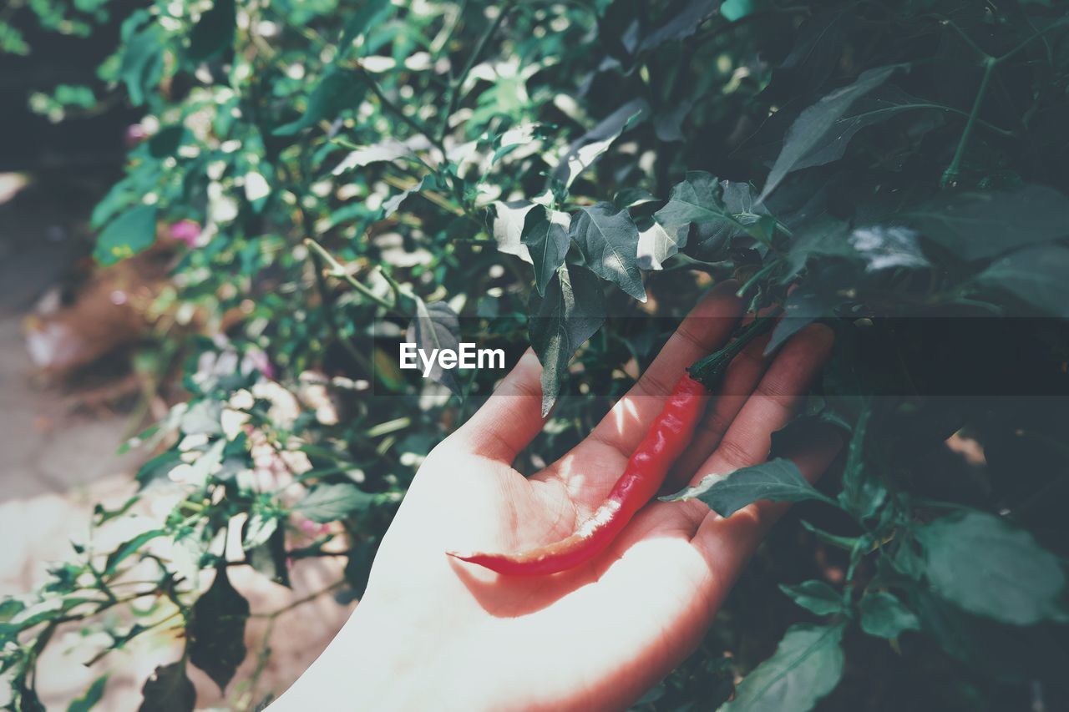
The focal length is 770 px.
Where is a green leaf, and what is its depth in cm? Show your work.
Location: (752, 487)
Endpoints: (661, 498), (833, 501)
Size in the image = sqrt((833 - 661)^2 + (501 - 498)^2) = 172 px
Actual size ≈ 5.2 cm
Depth = focal length * actual size / size in the image = 770 * 5.2 / 172 = 23.3 cm
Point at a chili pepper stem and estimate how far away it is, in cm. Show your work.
Location: (728, 353)
Endpoints: (697, 381), (781, 309)
Size in the image = sqrt((781 - 697)^2 + (381 - 309)^2) = 111 px
Actual size ≈ 4.1 cm
Depth = focal length * actual size / size in the image = 770 * 4.1 / 111 = 28.4 cm
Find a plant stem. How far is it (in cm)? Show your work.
Location: (969, 126)
Endpoints: (946, 187), (993, 58)
Size in the image = sqrt((993 - 946)^2 + (187 - 58)^2) = 137 px
Actual size ≈ 4.0 cm
Depth = focal length * actual size / size in the image = 770 * 4.0 / 137 = 22.5 cm
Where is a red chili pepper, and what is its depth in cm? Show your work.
Location: (633, 476)
Endpoints: (527, 575), (771, 322)
Size in the image = sqrt((771 - 527)^2 + (575 - 322)^2) = 351 px
Actual size ≈ 13.5 cm
Depth = focal length * actual size / size in the image = 770 * 13.5 / 351 = 29.6 cm
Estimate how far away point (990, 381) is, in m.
0.231
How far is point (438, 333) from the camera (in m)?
0.299
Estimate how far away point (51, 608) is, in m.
0.293
